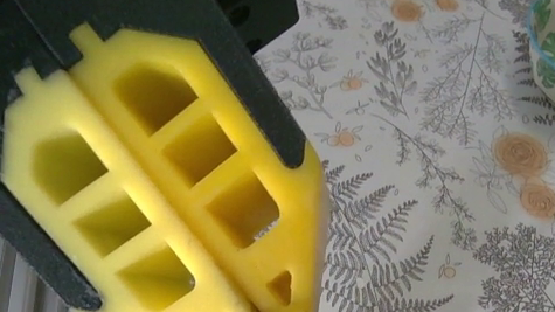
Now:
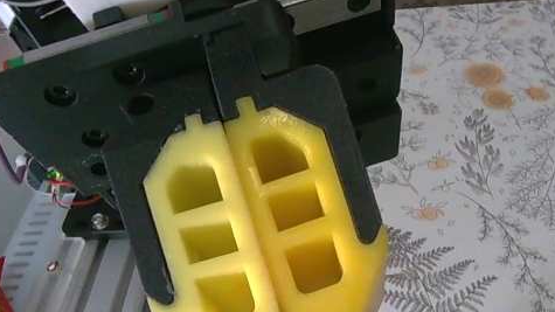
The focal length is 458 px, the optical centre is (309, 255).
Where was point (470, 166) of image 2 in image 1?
[383, 85]
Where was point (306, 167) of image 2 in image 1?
[194, 97]
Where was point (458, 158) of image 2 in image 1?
[371, 77]
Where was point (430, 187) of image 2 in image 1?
[344, 110]
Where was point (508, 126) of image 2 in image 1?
[419, 40]
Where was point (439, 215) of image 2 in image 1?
[356, 140]
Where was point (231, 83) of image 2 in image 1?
moved
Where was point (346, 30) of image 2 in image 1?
moved
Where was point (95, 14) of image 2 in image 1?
moved
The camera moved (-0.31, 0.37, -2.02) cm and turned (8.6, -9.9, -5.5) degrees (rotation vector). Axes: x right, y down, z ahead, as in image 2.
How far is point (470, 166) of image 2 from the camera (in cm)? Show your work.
In image 1: (383, 85)
Lens distortion: small
Corrected for the turn = (383, 85) rotated by (-8.6, 9.9, 5.5) degrees = (475, 165)
Shift in x = 475 − 470 = 5 px, too small to triangulate
Depth ≈ 38.6 cm
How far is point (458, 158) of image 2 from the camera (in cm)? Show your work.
In image 1: (371, 77)
Lens distortion: small
Corrected for the turn = (371, 77) rotated by (-8.6, 9.9, 5.5) degrees = (463, 157)
Shift in x = 463 − 458 = 5 px, too small to triangulate
Depth ≈ 39.3 cm
